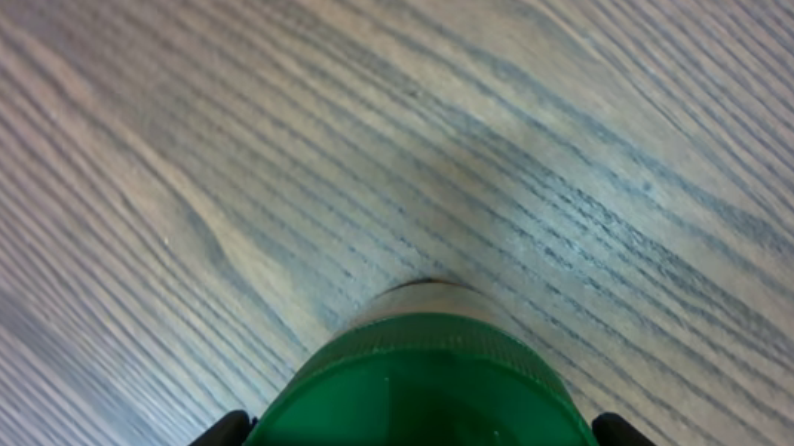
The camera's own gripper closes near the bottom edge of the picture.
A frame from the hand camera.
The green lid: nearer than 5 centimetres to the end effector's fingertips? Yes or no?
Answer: yes
